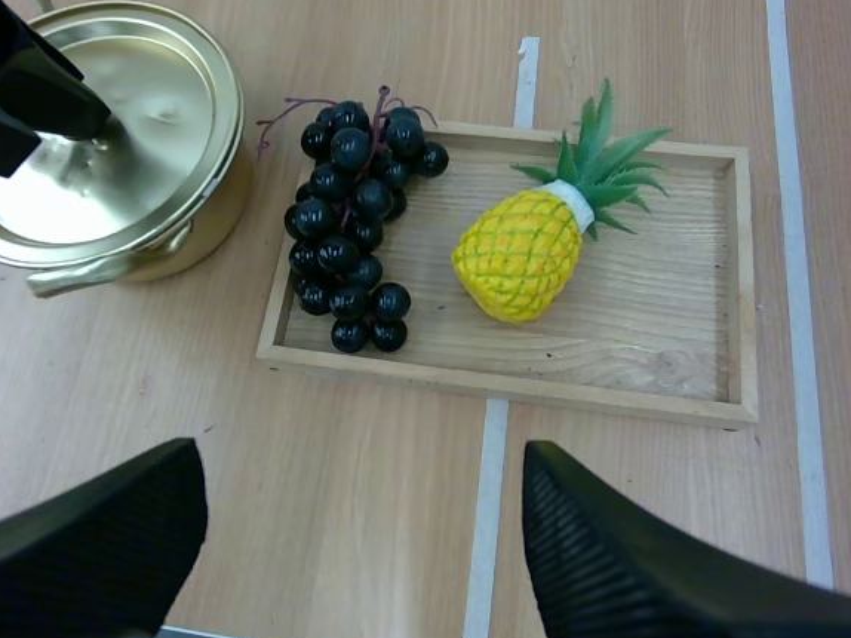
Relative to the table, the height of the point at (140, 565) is 0.224 metres.
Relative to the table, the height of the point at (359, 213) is 0.052 metres.
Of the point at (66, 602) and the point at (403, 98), the point at (403, 98) is lower.
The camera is 0.321 metres above the table.
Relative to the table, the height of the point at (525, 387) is 0.023 metres.
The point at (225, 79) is 0.074 metres above the table.
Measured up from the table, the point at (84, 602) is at 0.238 metres.
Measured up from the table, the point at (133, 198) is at 0.072 metres.
